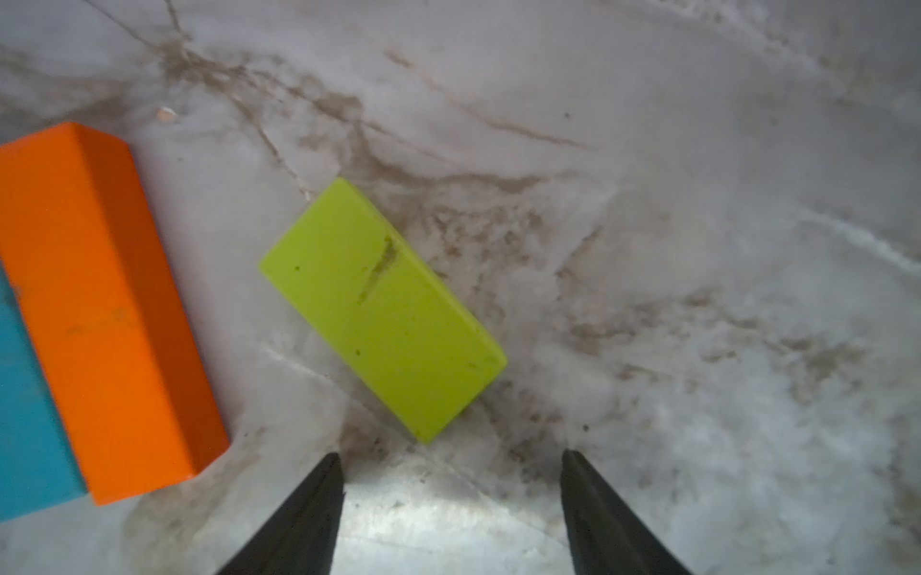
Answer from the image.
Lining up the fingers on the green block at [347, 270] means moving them 1.1 inches to the left and 2.2 inches up.
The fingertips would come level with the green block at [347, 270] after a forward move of 0.4 inches.
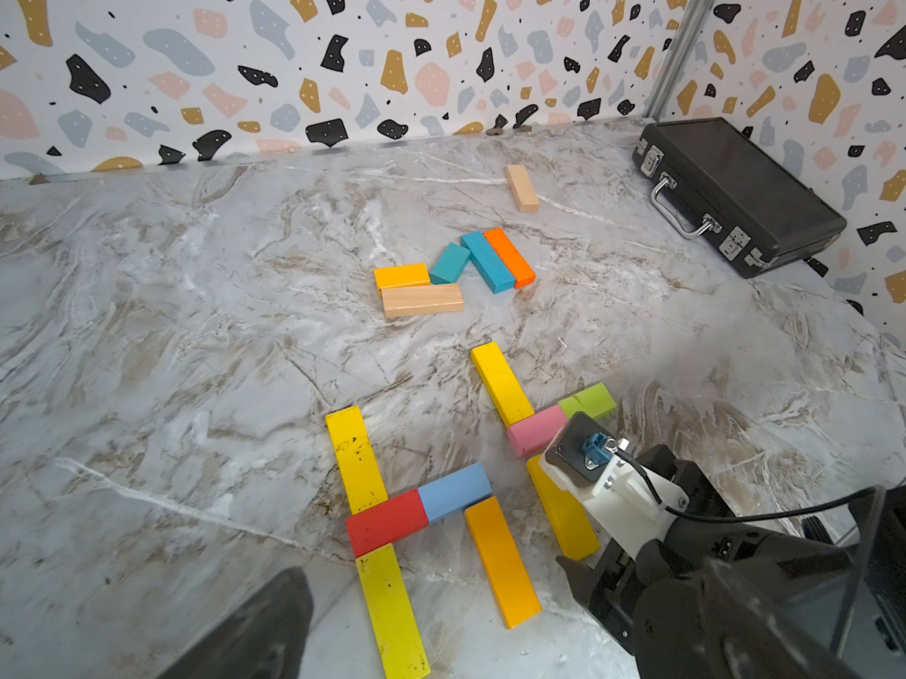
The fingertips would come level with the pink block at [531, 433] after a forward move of 9.8 inches.
